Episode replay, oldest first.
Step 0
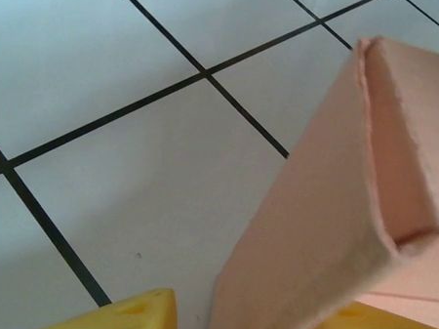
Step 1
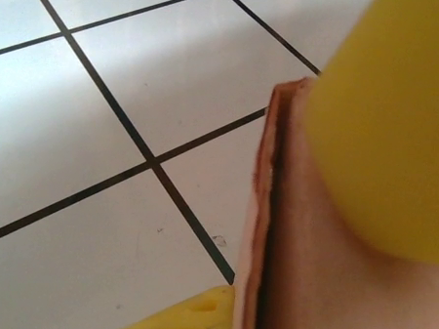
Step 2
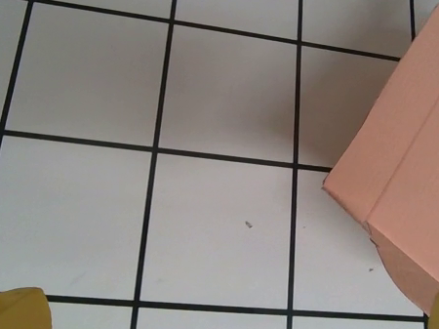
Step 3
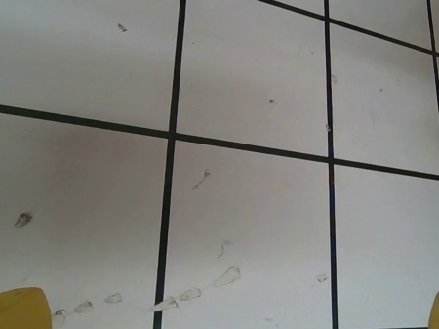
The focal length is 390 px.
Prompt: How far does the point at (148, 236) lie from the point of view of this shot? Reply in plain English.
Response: It's roughly 0.188 m from the lens.

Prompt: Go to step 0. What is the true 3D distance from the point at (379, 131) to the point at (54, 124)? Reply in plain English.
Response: My estimate is 0.134 m.

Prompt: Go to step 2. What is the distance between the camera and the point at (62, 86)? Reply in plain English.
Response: It's about 0.268 m away.

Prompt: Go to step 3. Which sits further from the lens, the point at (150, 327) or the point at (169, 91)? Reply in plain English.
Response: The farther one is the point at (169, 91).

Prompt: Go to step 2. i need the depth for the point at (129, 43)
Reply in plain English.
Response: 0.282 m, roughly.

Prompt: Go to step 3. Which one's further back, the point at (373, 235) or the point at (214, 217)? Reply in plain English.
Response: I'd go with the point at (373, 235).

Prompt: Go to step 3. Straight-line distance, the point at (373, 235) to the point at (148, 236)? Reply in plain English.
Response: approx 0.138 m

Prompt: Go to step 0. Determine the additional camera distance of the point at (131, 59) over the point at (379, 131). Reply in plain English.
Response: It's 0.126 m farther away.

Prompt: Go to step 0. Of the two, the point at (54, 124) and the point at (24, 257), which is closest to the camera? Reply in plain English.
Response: The point at (24, 257), by the look of it.

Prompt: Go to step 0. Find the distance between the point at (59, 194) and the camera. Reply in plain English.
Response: Roughly 0.143 m.

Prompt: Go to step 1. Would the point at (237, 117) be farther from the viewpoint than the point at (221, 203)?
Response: yes

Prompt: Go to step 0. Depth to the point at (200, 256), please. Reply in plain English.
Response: About 0.143 m.

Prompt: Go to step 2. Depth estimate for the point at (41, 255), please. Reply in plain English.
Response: Around 0.241 m.

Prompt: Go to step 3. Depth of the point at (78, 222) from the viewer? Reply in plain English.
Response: 0.179 m.

